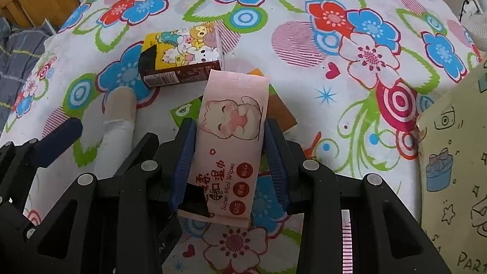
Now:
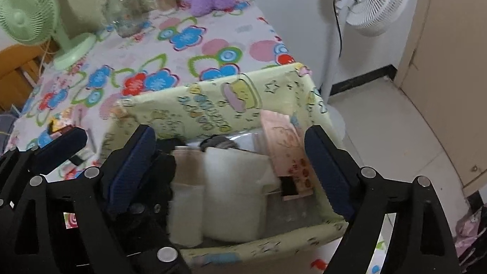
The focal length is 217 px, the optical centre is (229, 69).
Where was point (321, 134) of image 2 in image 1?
on the gripper
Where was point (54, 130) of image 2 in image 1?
[163, 67]
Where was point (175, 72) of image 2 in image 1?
[389, 20]
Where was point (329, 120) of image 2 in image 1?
out of view
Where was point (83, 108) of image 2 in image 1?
[226, 33]
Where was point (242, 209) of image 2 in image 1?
out of view
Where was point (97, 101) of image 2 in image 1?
[256, 26]
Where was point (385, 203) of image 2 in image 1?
on the gripper
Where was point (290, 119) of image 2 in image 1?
out of view
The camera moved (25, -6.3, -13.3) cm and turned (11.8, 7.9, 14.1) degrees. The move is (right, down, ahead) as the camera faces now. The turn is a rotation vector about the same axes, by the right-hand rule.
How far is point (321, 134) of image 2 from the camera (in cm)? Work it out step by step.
Match in image 1: it moves with the camera, so can't triangulate
Estimated depth: about 9.6 cm
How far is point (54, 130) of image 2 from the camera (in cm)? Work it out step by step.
Match in image 1: (163, 67)
Lens distortion: too large to triangulate
Estimated depth: about 29.3 cm
